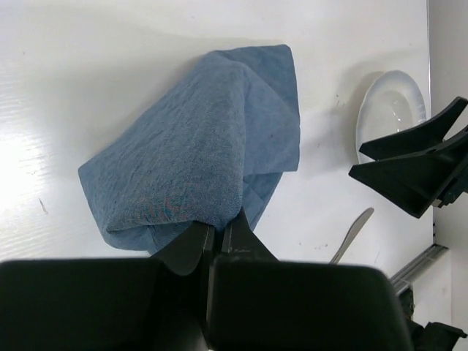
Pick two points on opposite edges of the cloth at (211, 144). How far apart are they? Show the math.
Real size ≈ 26.1 cm
Edges: (79, 177), (299, 123)
Size in the image = √((299 − 79)² + (177 − 123)²) = 227 px
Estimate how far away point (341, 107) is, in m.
0.476
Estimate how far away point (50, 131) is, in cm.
26.8
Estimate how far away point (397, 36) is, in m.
0.531
